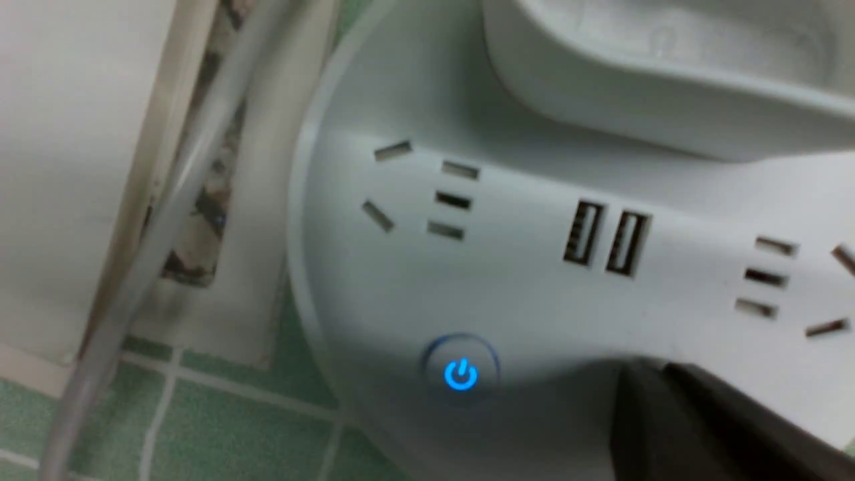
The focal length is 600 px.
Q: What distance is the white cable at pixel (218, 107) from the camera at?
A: About 0.127 m.
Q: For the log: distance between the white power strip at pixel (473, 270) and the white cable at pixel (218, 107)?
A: About 0.063 m.
